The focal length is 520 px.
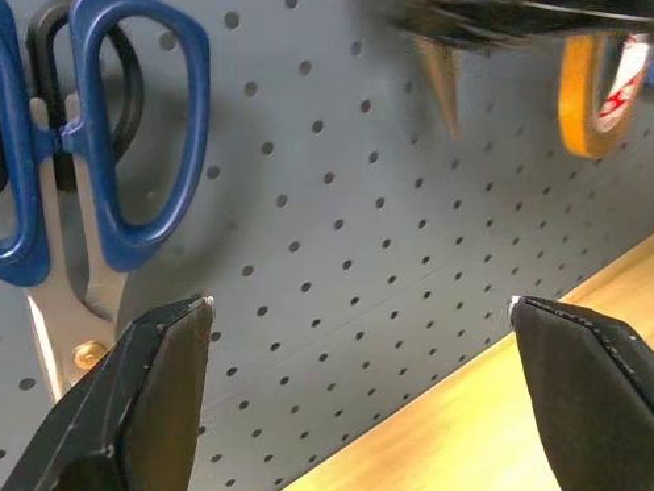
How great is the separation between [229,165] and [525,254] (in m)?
0.22

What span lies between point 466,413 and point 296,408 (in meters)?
0.11

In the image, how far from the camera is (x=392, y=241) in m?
0.27

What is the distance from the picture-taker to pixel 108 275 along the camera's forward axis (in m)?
0.15

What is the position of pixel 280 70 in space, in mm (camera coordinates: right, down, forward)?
(-17, -65, 196)

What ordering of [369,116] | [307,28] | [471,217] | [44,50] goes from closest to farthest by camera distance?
[44,50] < [307,28] < [369,116] < [471,217]

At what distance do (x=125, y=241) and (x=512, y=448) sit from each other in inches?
9.94

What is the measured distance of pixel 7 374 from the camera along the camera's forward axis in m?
0.19

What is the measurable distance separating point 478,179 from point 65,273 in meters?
0.21

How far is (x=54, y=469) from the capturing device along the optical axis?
5.9 centimetres

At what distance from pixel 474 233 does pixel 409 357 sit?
85 millimetres

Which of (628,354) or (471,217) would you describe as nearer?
(628,354)

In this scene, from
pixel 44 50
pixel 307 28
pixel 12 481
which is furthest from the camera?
pixel 307 28

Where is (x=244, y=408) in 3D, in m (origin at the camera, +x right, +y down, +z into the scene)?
(-0.042, 0.084, 0.262)

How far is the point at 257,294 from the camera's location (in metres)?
0.23

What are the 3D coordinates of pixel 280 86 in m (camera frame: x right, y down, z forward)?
(-0.017, -0.060, 0.199)

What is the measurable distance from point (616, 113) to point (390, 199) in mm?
129

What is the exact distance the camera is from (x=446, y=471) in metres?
0.29

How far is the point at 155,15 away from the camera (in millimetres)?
129

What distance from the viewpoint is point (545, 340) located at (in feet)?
0.31

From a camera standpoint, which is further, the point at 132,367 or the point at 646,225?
the point at 646,225

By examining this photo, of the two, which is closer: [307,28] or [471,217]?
[307,28]

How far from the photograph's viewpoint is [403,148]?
245mm
